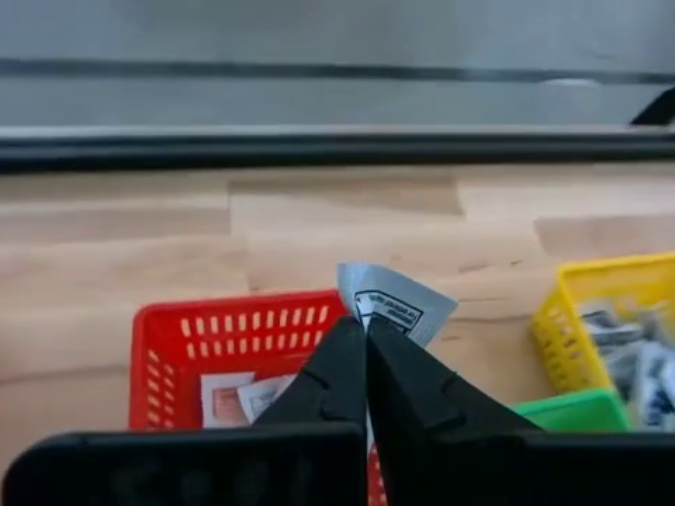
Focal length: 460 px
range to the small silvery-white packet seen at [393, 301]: 0.131 meters
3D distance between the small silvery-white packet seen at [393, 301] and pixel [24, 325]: 0.234 meters
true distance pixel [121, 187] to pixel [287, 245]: 0.121 meters
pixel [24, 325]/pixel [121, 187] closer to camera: pixel [24, 325]
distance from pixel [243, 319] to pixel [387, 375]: 0.157 meters
